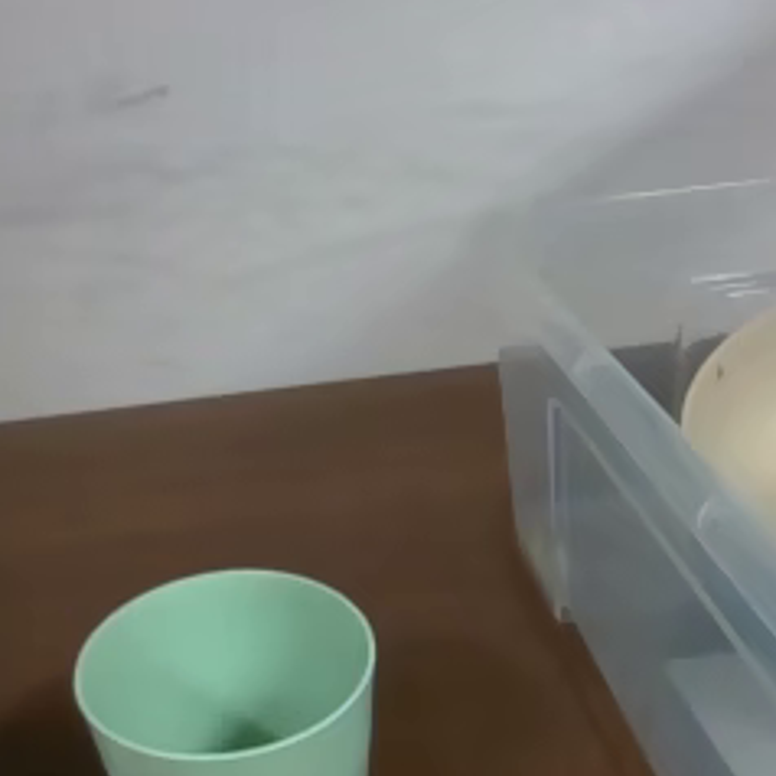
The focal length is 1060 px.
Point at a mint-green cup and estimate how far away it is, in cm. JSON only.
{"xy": [229, 663], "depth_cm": 31.5}
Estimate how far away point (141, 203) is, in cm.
57.6
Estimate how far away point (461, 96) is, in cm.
56.5
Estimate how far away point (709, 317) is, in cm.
43.0
